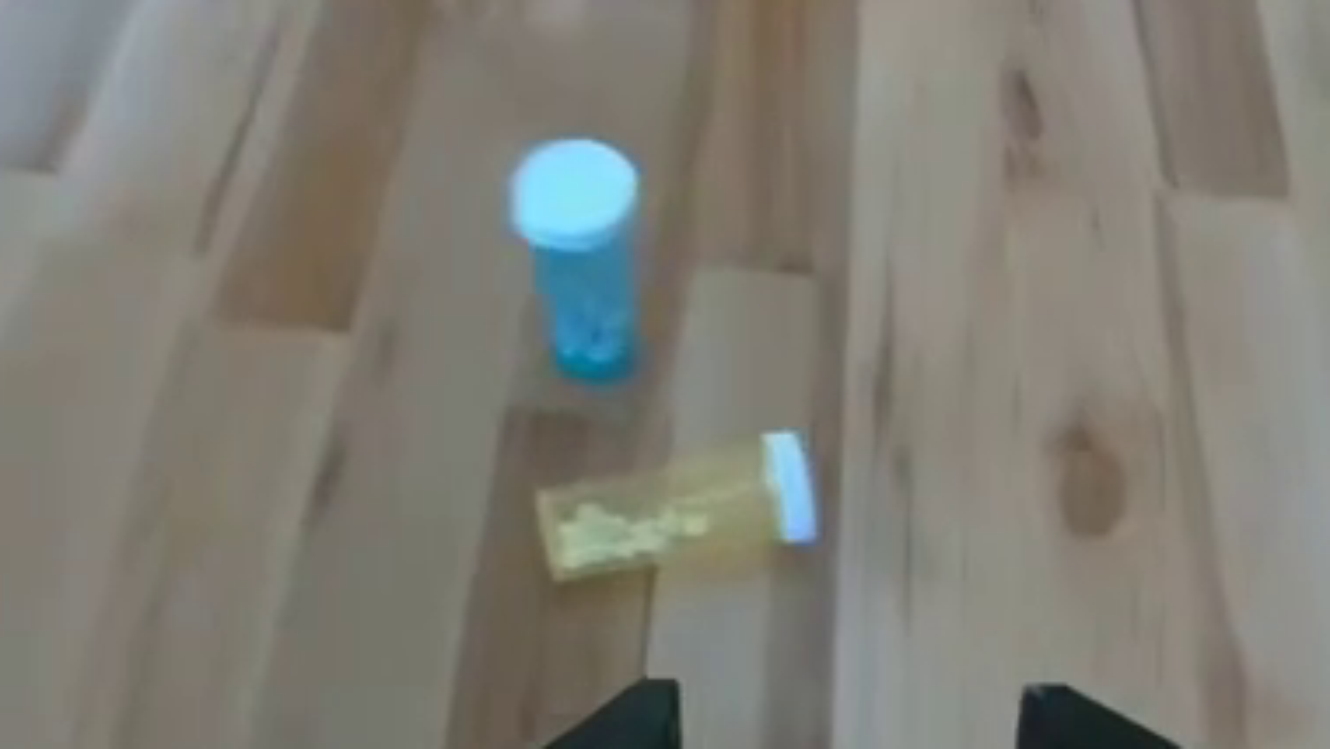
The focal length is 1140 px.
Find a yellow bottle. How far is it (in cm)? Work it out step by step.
Pixel: (726, 502)
Edge pixels: (540, 526), (810, 485)
Size in the image = √((810 - 540)² + (526 - 485)²) = 273 px
Real size ≈ 6.6 cm
Distance = focal length · real size / size in the image = 1140 · 6.6 / 273 = 27.6 cm
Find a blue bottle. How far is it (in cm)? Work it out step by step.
Pixel: (575, 183)
Edge pixels: (533, 260), (635, 260)
Size in the image = 635 - 533 = 102 px
Real size ≈ 2.4 cm
Distance = focal length · real size / size in the image = 1140 · 2.4 / 102 = 26.8 cm
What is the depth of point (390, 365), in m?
0.301
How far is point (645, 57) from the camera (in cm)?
35.2
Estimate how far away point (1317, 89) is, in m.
0.362
